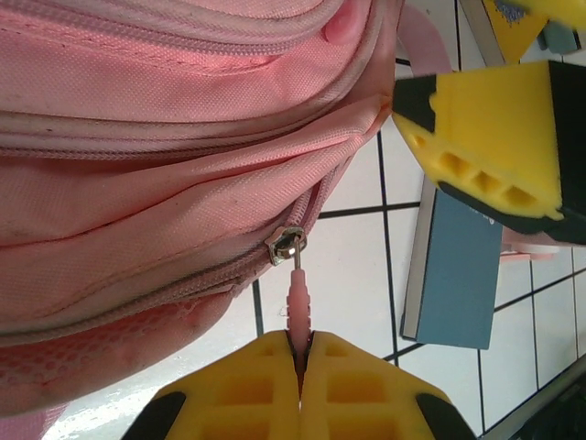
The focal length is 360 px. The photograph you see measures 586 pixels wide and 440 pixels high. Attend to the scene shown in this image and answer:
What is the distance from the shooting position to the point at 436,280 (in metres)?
0.249

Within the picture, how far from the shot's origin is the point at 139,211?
130 mm

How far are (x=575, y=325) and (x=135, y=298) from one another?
0.483 m

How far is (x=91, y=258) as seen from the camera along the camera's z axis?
121 millimetres

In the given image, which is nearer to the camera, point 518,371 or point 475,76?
point 475,76

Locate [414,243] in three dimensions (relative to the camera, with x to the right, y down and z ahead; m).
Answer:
(0.087, 0.015, 0.255)

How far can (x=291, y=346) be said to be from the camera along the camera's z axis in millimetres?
83

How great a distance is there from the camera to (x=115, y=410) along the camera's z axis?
15.1cm

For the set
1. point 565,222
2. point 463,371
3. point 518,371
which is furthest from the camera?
point 518,371

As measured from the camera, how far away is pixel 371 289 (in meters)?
0.233

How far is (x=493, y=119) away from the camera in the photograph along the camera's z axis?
0.392ft

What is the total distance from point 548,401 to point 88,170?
0.455 m

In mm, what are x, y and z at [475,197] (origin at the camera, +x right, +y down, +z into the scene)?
(67, -9, 132)

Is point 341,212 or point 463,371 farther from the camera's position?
point 463,371

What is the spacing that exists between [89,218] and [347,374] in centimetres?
10.1

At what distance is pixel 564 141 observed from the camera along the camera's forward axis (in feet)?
0.387

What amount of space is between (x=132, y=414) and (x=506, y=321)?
1.035 ft
